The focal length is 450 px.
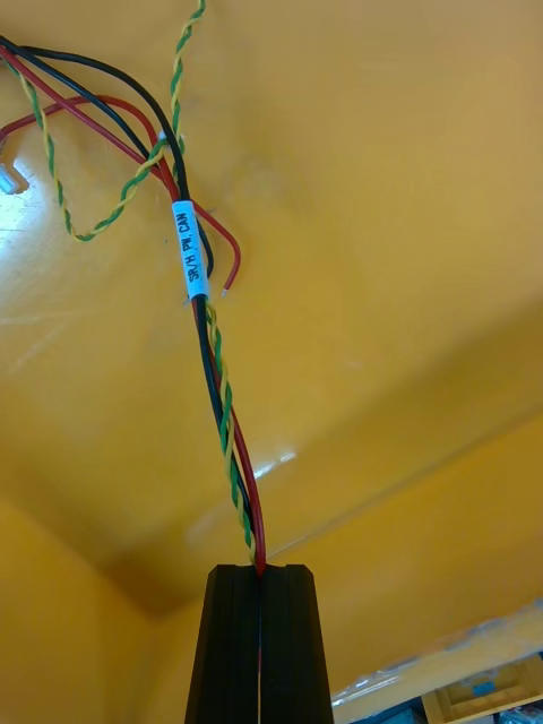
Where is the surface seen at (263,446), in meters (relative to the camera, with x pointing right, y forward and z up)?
(0.000, 0.177, -0.034)

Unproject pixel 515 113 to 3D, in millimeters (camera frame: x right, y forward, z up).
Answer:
(74, 129, 72)

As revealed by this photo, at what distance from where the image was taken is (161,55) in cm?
12.4

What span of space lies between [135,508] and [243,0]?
184 mm

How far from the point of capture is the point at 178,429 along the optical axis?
6.90 inches

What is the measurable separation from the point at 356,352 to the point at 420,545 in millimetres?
72

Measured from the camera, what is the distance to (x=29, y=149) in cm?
13.5

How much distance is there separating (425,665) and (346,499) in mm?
67

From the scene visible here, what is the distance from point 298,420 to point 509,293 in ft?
0.28

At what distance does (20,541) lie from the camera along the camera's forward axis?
188 mm

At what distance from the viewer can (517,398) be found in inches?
6.52

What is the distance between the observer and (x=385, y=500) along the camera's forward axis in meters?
0.18

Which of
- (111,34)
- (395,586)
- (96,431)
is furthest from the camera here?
(96,431)

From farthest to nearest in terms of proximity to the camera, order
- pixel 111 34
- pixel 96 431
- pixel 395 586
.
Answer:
pixel 96 431 > pixel 395 586 > pixel 111 34

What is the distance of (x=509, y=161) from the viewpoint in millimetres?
134

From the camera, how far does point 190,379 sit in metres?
0.17

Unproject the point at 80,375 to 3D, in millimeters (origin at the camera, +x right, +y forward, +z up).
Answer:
(-68, 166, -5)

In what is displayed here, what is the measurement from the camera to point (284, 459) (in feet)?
0.59

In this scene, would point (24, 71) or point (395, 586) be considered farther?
point (395, 586)

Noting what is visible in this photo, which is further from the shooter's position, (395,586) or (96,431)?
(96,431)

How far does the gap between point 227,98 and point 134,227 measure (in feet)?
0.16

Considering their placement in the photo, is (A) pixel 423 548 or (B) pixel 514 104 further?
(A) pixel 423 548

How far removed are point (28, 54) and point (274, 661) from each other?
161 mm
